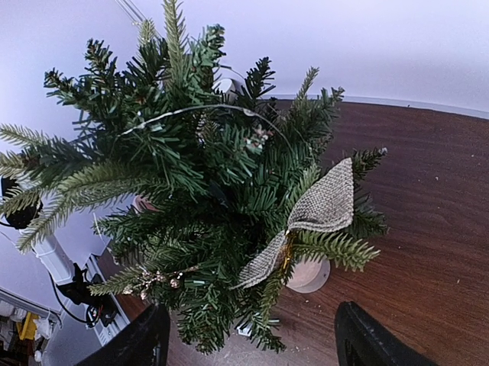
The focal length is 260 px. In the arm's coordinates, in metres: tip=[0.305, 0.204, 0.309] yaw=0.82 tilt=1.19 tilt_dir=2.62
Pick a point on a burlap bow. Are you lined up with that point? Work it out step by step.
Burlap bow: pixel (323, 210)
Spot straight below the gripper: (357, 344)
Gap right in the image ≈ 0.030 m (measured in the arm's xy plane; from this camera angle, the point appears left of the landing spot)
Gap up in the image ≈ 0.060 m
Image right, in the arm's axes = (cos(yaw), sin(yaw)) = (cos(0.82), sin(0.82)) = (0.682, 0.731)
Image up, in the arm's axes = (-sin(yaw), cos(yaw)) = (-0.731, 0.682)
Move = gap right × image right + gap up × image up = 0.030 × (0.682, 0.731) + 0.060 × (-0.731, 0.682) = (-0.023, 0.063) m
Goal = tip + move = (0.305, 0.204) + (-0.023, 0.063) = (0.282, 0.267) m
Length of the move = √((-0.023)² + 0.063²) = 0.067 m
Lined up (within 0.02 m)? 0.067 ≥ 0.02, so no
